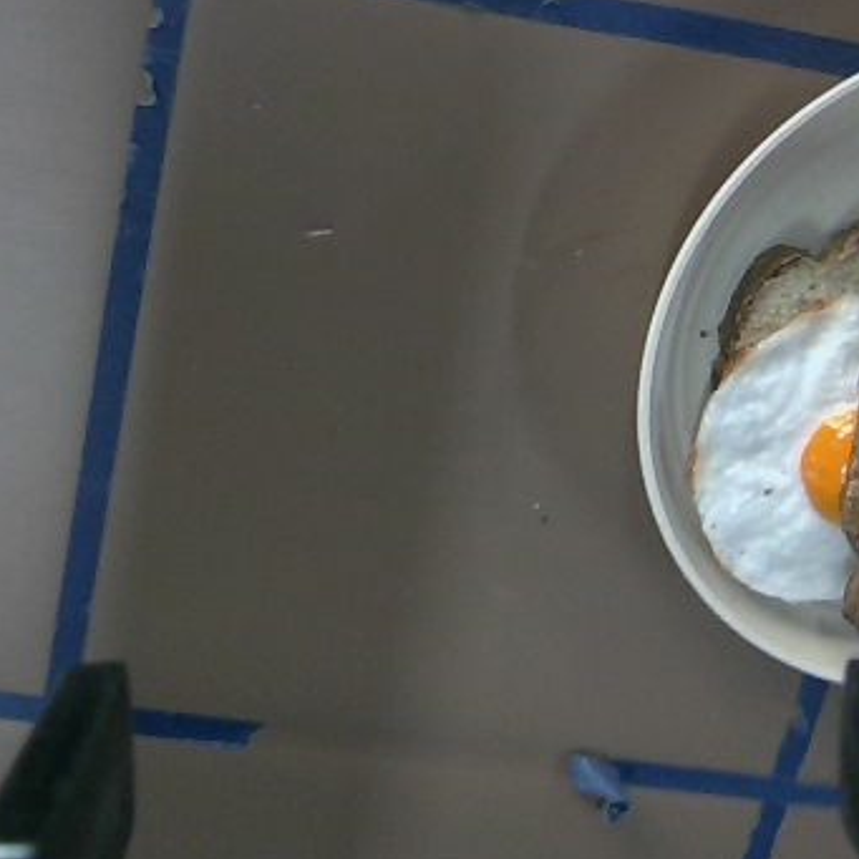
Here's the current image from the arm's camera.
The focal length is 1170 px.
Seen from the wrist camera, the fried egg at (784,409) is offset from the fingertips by 10 cm right.
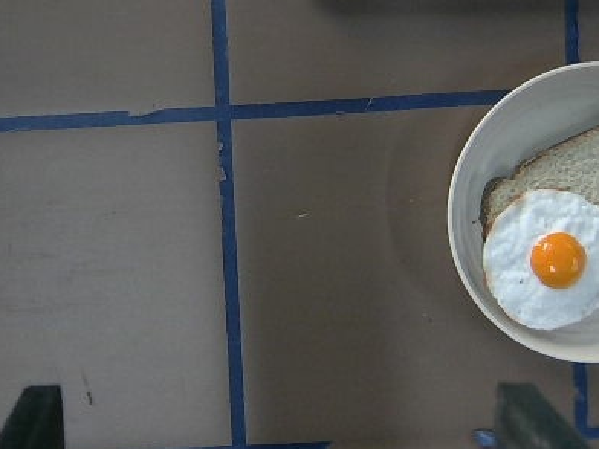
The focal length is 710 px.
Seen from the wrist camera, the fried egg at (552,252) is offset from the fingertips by 20 cm right.
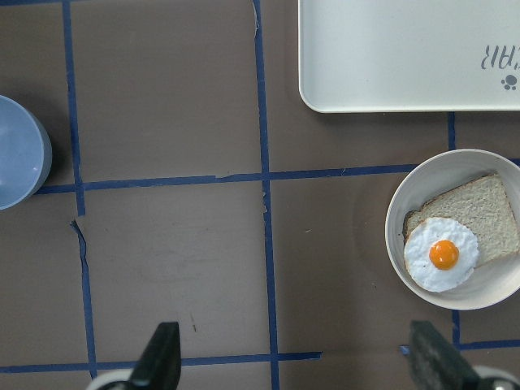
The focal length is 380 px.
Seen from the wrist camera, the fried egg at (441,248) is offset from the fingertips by 20 cm right.
